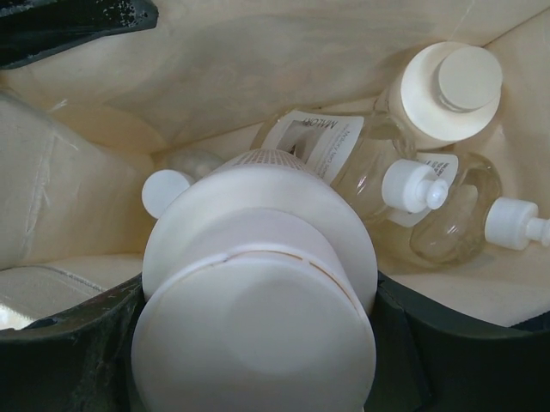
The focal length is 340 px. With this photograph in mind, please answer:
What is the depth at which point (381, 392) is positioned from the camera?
8.6 centimetres

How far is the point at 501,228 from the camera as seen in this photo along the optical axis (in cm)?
21.0

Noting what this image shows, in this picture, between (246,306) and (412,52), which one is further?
(412,52)

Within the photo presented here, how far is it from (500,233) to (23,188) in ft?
0.839

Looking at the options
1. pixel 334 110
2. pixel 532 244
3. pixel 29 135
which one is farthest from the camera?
pixel 334 110

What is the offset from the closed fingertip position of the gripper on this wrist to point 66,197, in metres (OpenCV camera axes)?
(-0.093, -0.025, 0.006)

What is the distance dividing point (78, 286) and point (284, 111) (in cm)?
25.5

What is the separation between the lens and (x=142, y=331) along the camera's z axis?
0.069 m

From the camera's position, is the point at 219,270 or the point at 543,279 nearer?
the point at 219,270

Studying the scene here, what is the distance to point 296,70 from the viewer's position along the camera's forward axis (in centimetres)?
27.8

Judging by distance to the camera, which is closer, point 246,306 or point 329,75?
point 246,306

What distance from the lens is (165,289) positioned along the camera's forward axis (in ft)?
0.222

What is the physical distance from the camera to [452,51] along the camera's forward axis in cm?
21.4

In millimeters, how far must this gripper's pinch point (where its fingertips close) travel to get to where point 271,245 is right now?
80

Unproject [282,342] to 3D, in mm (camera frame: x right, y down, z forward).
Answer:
(1, 27, 68)

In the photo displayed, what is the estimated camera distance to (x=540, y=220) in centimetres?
20.0

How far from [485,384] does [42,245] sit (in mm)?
163

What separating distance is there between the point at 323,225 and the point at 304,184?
0.013 meters

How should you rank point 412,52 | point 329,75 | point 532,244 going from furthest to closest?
point 329,75, point 412,52, point 532,244

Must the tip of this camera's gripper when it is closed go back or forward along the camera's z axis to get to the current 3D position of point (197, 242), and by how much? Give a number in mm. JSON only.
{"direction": "back", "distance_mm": 65}

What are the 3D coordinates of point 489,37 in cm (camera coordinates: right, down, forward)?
(13.1, -10.5, 20.4)

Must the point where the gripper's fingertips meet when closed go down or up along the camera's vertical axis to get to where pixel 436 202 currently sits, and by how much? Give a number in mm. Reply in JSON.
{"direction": "up", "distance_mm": 24}

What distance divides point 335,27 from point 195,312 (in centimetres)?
21.5

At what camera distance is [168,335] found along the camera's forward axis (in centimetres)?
6.8

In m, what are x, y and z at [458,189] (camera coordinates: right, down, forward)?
(0.125, -0.013, 0.228)

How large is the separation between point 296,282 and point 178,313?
0.025m

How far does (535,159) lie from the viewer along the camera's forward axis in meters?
0.205
